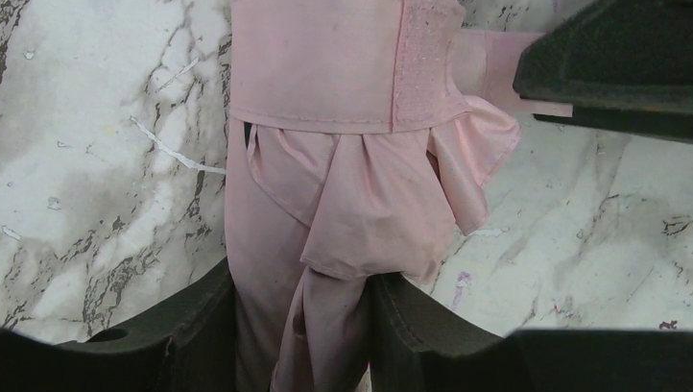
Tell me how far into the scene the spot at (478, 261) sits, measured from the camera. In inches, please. approximately 6.7in
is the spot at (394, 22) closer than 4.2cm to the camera no
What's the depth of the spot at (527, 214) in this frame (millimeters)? approximately 172mm
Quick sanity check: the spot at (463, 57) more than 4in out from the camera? yes
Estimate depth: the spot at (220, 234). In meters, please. approximately 0.148m
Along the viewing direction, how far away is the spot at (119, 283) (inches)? approximately 5.6in
